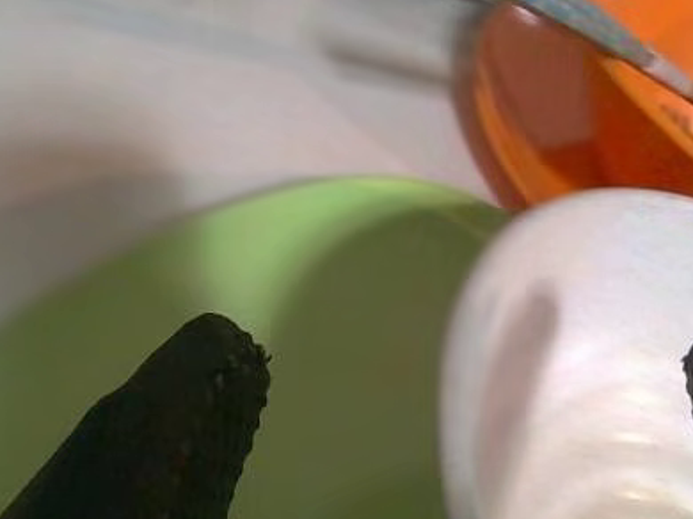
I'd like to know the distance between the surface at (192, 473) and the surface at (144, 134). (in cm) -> 16.8 cm
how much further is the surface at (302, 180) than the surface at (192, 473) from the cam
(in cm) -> 15.8 cm
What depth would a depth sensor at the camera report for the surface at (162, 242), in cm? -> 18.7 cm
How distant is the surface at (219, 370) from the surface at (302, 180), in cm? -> 15.1 cm
